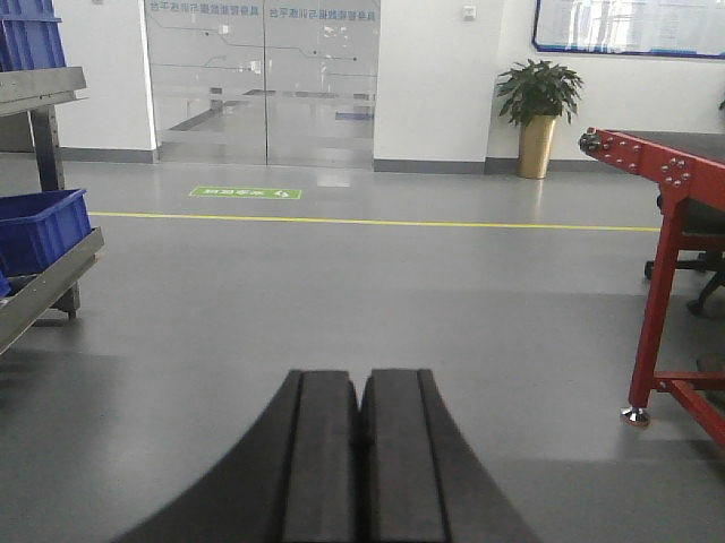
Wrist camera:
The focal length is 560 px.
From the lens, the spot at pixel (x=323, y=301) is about 7.5 ft away.
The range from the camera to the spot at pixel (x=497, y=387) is 5.8 ft.
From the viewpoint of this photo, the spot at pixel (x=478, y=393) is 5.7 ft away.
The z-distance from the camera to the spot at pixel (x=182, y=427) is 5.0 ft.
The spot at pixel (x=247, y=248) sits 9.3 ft from the camera.
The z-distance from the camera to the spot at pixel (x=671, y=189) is 4.9 ft.
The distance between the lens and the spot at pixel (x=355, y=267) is 8.6 ft.
